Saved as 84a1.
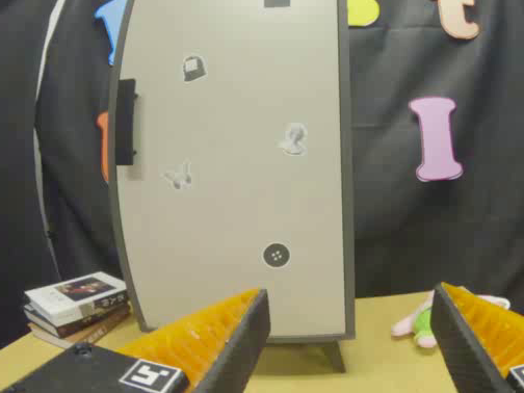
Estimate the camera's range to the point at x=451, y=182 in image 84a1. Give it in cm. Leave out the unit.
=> 92.8
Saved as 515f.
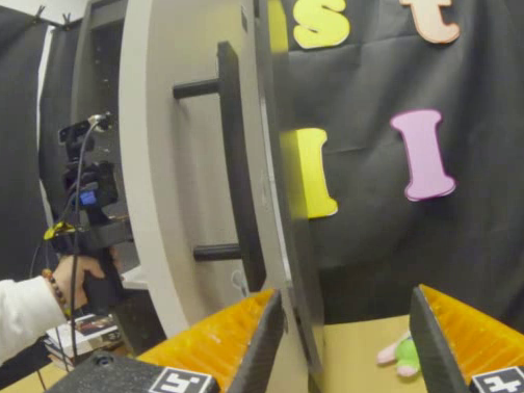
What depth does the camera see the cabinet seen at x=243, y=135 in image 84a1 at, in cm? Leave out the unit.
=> 46.8
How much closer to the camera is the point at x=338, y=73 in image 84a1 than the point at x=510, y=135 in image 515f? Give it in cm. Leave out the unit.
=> 30.9
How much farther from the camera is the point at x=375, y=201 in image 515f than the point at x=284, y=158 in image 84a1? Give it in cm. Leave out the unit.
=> 44.4
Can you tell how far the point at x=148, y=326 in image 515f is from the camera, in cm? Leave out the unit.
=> 60.7
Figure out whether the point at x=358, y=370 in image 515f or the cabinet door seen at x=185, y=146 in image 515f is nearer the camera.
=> cabinet door seen at x=185, y=146 in image 515f
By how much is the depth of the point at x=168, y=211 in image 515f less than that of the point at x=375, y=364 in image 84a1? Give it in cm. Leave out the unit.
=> 41.2
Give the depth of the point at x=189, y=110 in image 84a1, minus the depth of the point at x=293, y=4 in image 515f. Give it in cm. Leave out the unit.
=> -44.4
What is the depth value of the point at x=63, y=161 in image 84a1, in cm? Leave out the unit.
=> 100.8
